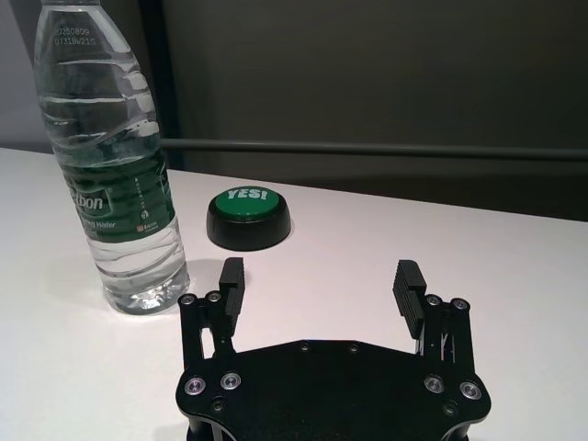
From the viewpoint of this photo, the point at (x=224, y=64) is 75.9 centimeters away.
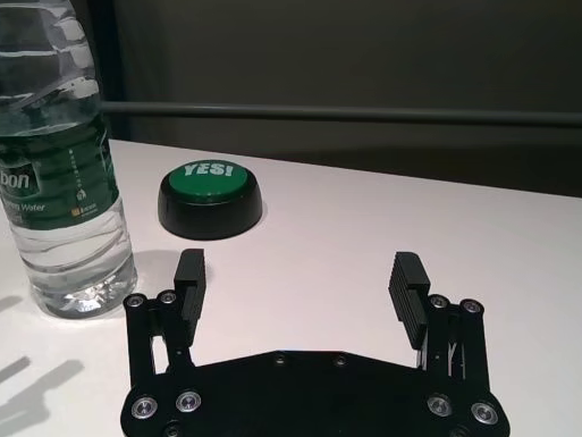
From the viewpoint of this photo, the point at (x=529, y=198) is 37.2 centimeters away.
